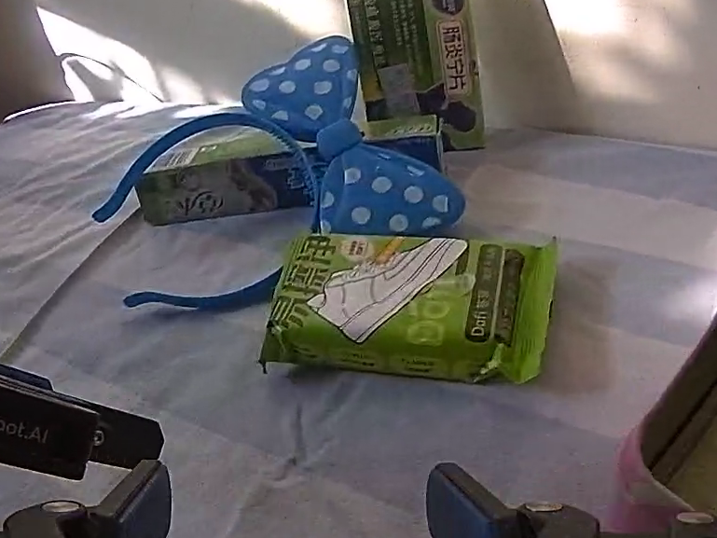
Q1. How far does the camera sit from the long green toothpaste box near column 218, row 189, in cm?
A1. 43.8 centimetres

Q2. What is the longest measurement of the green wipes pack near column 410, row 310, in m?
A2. 0.129 metres

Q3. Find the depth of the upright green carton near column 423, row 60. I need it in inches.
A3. 16.6 inches

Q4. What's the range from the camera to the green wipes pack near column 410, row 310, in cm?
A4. 30.2 centimetres

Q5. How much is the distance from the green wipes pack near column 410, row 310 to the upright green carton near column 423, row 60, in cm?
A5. 20.2 centimetres

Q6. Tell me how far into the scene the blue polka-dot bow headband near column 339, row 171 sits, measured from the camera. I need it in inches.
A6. 15.2 inches

